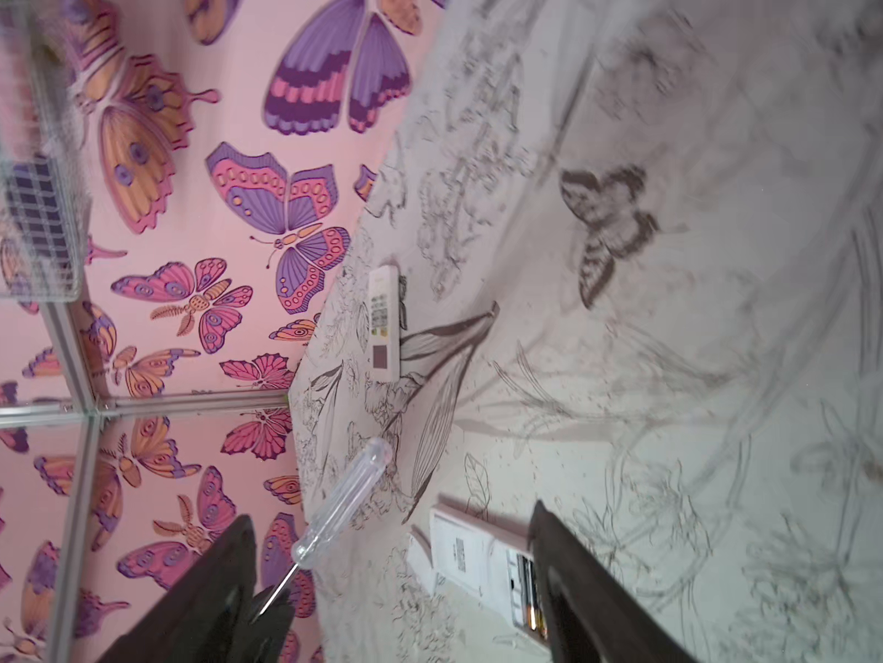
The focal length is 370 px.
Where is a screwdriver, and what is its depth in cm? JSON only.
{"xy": [341, 509], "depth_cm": 19.5}
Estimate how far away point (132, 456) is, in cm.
76.1
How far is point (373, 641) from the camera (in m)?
0.488
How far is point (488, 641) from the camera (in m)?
0.313
